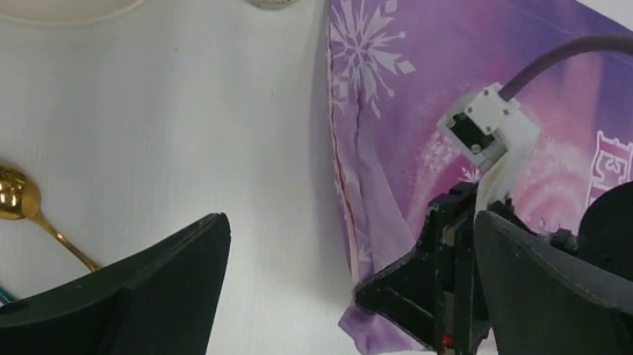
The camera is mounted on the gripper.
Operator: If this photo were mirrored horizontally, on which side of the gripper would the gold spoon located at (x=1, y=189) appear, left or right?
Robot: right
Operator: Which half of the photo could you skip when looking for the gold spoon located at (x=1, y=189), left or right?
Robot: right
